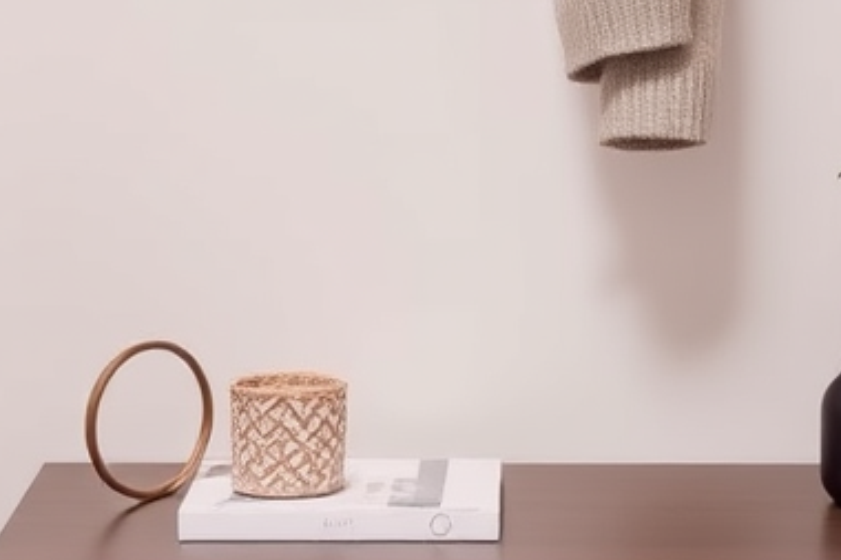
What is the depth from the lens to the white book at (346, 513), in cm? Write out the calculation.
Edges: (180, 501), (501, 499)
Physical span across the view ≈ 24.0 cm
Span in pixels = √((501 − 180)² + (501 − 499)²) = 321 px
Focal length ≈ 2820 px
Distance = focal length × physical span ÷ span in pixels = 2820 × 24.0 ÷ 321 = 210.8 cm
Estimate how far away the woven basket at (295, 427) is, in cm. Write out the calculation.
Edges: (286, 371), (286, 499)
Physical span across the view ≈ 9.7 cm
Span in pixels = 499 − 371 = 128 px
Distance = focal length × physical span ÷ span in pixels = 2820 × 9.7 ÷ 128 = 213.7 cm
